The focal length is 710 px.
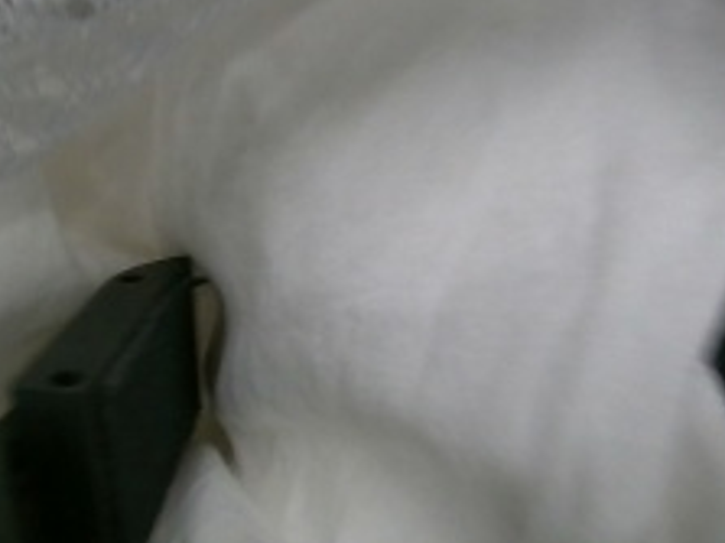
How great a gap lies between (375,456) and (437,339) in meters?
0.017

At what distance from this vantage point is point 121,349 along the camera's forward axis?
0.081 metres

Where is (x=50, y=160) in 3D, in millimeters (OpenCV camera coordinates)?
(-51, -18, 117)

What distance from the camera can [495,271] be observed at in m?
0.086

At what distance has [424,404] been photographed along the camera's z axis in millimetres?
84

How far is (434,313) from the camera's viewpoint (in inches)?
3.35

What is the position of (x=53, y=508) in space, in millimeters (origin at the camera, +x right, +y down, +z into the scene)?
(-33, 25, 73)

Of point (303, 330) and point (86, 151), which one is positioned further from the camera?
point (86, 151)

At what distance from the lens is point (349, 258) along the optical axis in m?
0.087

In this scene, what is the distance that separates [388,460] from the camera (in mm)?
86

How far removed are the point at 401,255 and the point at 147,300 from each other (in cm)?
3.3

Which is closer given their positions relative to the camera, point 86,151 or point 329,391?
point 329,391

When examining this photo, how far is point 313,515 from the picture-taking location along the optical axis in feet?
0.285

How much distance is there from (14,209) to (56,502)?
0.061m

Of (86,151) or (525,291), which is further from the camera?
(86,151)

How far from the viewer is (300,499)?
0.290ft

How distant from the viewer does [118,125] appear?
0.114m

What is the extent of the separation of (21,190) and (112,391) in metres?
0.057

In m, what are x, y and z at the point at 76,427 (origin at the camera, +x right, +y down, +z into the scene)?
(-0.030, 0.016, 0.073)

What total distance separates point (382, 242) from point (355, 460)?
0.027 meters

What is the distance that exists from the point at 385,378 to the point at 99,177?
61mm
